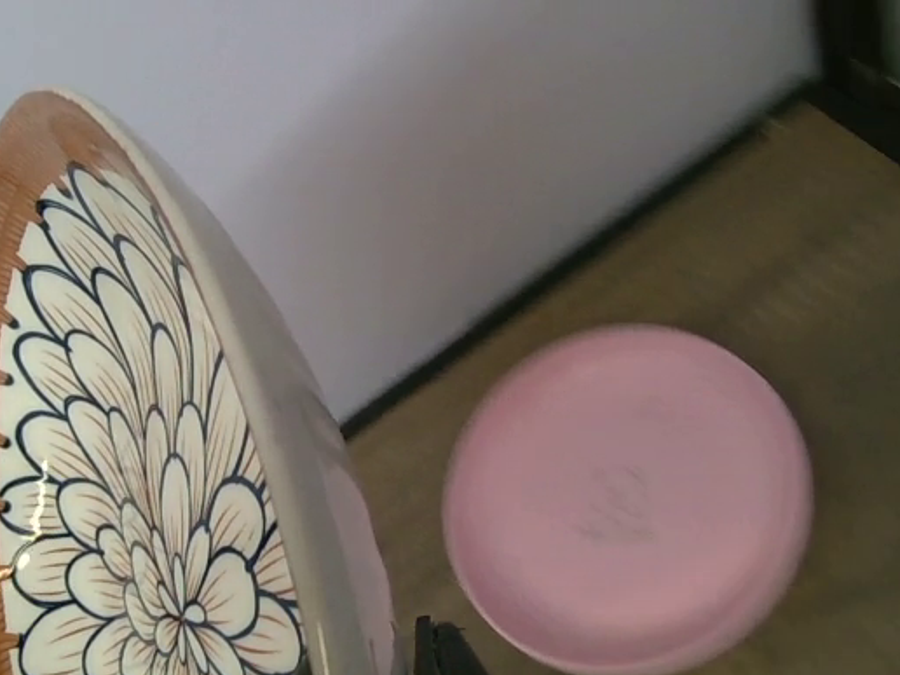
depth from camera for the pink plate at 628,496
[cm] 39.1 cm
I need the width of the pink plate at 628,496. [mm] 202 mm
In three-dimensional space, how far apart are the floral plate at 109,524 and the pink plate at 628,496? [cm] 30.0 cm
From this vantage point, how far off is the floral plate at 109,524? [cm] 18.4 cm
